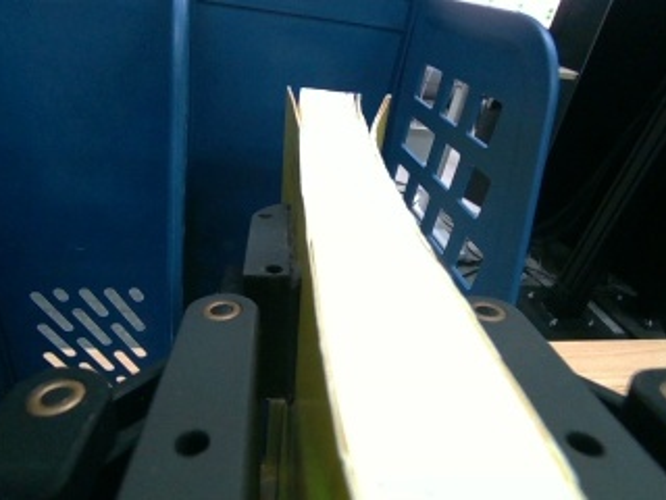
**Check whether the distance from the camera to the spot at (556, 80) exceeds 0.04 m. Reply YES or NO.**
YES

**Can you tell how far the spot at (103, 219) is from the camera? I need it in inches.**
7.1 in

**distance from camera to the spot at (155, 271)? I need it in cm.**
20.0 cm

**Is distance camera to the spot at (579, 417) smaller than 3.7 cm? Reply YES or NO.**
NO

